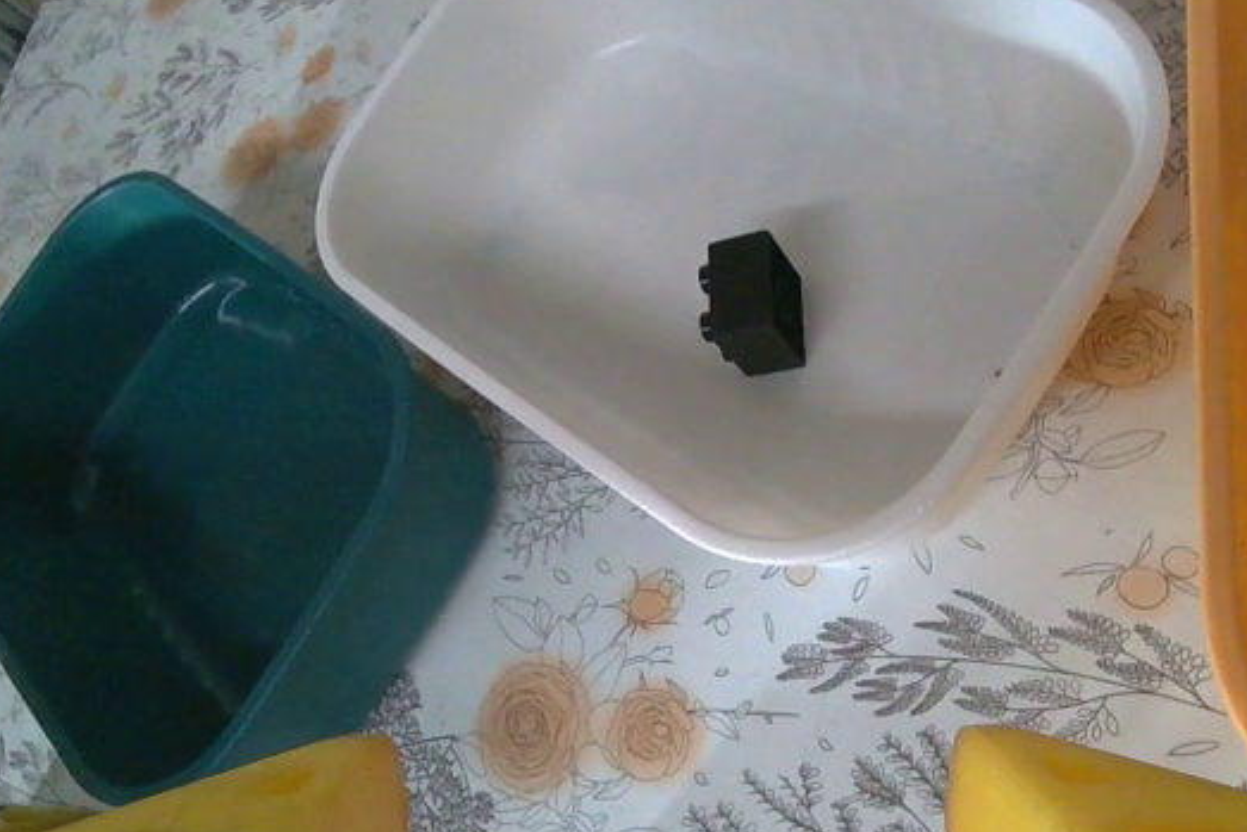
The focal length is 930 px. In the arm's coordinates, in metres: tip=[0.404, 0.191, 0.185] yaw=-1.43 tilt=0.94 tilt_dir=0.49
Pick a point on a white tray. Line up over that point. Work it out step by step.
White tray: pixel (540, 89)
Spot straight below the gripper: (959, 809)
Error right in the image ≈ -0.117 m
Error up in the image ≈ 0.263 m
Image right, in the arm's axes = (cos(yaw), sin(yaw)) = (cos(-1.43), sin(-1.43)) = (0.140, -0.990)
Image up, in the arm's axes = (-sin(yaw), cos(yaw)) = (0.990, 0.140)
Move = error right × image right + error up × image up = -0.117 × (0.140, -0.990) + 0.263 × (0.990, 0.140) = (0.244, 0.153) m
Target = tip + move = (0.404, 0.191) + (0.244, 0.153) = (0.648, 0.344) m
Distance to move = √(0.244² + 0.153²) = 0.288 m
Lined up before the move (within 0.02 m)? 0.288 ≥ 0.02, so no
